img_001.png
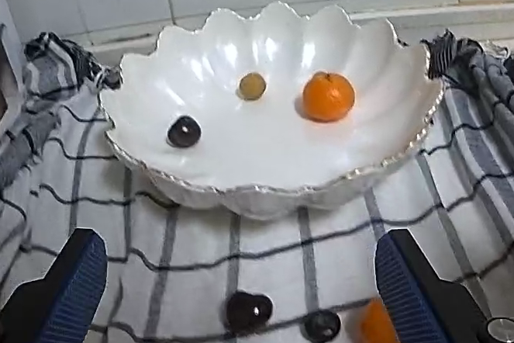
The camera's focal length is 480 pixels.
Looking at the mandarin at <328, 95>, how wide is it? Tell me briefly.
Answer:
The width of the mandarin at <328, 95> is 0.048 m.
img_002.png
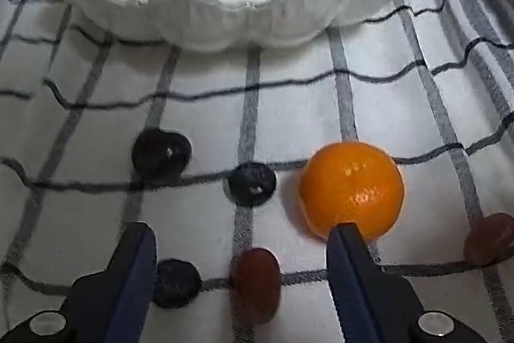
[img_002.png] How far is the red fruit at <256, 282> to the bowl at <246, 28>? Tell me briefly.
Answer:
The straight-line distance between the red fruit at <256, 282> and the bowl at <246, 28> is 0.130 m.
